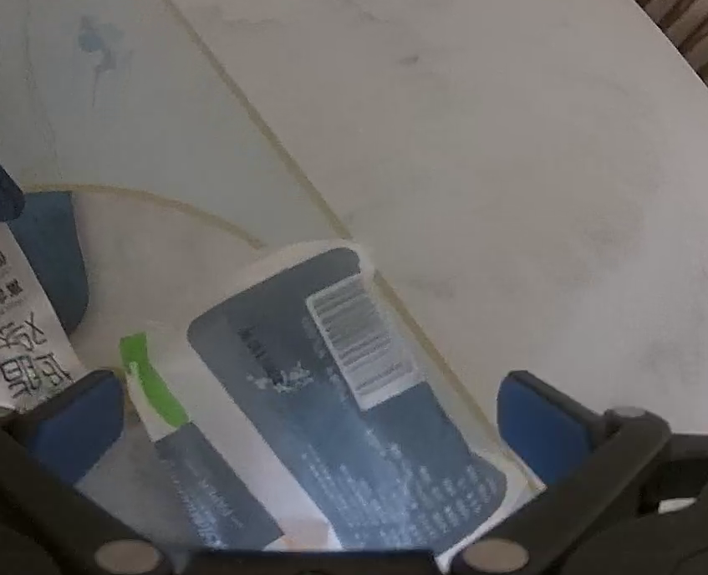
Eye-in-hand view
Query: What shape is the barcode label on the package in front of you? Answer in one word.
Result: Rectangular
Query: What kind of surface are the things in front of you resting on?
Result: A pale surface with tan lines
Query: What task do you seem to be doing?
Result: You seem to be reaching down to grip a package between your two fingers.
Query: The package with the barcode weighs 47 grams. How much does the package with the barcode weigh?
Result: The package with the barcode weighs 47 grams.
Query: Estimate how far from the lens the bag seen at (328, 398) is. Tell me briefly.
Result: Its depth is about 162 millimeters.
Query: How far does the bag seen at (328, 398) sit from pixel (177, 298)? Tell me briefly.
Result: I'd say 85 millimeters.
